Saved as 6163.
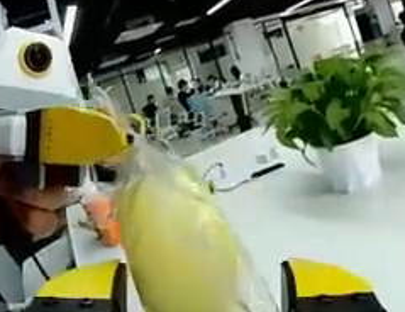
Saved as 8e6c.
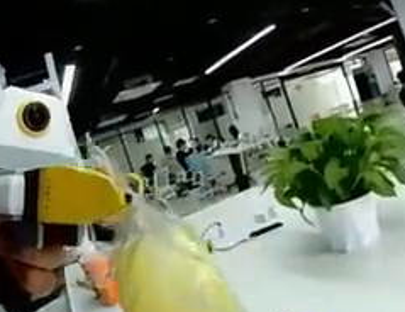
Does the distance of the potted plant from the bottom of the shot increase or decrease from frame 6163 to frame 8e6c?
decrease
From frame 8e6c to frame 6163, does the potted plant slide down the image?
no
